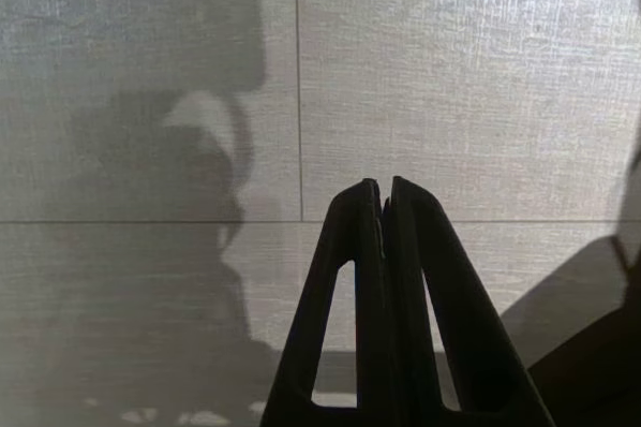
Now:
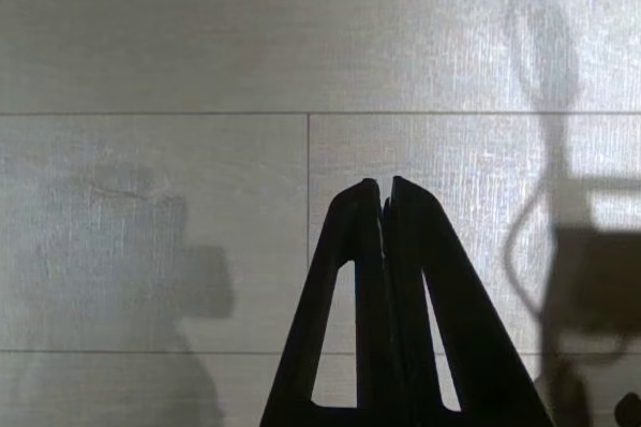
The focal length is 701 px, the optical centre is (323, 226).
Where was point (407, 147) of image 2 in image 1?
out of view
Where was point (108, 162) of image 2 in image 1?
out of view
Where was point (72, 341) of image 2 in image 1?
[7, 211]
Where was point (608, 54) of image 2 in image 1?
out of view
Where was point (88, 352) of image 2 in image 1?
[30, 223]
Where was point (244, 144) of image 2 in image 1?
out of view
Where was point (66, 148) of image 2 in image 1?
out of view
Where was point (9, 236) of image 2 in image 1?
out of view
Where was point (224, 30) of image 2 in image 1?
out of view
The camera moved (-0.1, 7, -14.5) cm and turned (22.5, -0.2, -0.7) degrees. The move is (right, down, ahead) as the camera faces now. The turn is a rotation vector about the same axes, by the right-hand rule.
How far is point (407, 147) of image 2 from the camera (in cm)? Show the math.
Match in image 1: out of view, so can't triangulate
Depth by eye ~ 56.7 cm
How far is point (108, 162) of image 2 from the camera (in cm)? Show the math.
Match in image 1: out of view, so can't triangulate
Depth by eye ~ 57.4 cm
